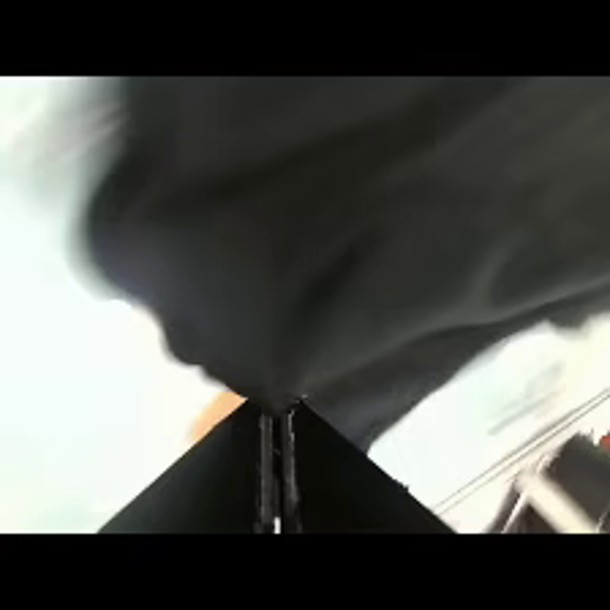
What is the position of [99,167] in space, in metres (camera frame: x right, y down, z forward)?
(-0.052, -0.041, 0.183)

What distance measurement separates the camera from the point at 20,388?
20.3 centimetres

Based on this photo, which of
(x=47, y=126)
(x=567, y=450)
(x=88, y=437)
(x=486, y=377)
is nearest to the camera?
(x=47, y=126)

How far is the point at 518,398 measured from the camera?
55.5 centimetres

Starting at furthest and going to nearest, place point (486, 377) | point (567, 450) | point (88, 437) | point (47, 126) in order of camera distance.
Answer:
point (567, 450) → point (486, 377) → point (88, 437) → point (47, 126)

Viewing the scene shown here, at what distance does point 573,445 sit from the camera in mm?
749

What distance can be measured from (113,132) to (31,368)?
3.04 inches

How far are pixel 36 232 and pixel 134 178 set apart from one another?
0.105 ft

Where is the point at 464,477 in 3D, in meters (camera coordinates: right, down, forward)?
(0.155, 0.141, 0.564)

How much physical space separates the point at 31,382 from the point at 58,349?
0.52 inches

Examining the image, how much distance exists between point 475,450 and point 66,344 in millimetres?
422

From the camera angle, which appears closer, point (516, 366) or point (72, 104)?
point (72, 104)

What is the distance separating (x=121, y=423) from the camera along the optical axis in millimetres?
240

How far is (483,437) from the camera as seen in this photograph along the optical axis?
54.2cm

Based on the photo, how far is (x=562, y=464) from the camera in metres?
0.745

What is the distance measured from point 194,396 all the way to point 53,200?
0.350 feet

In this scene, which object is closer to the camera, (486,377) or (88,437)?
(88,437)

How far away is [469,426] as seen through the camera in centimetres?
50.6

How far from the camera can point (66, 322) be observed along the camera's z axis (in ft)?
0.663

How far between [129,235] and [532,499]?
26.27 inches

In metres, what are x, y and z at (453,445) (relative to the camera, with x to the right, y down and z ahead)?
(0.130, 0.100, 0.505)

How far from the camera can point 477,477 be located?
1.936 ft

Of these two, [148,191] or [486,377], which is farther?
[486,377]
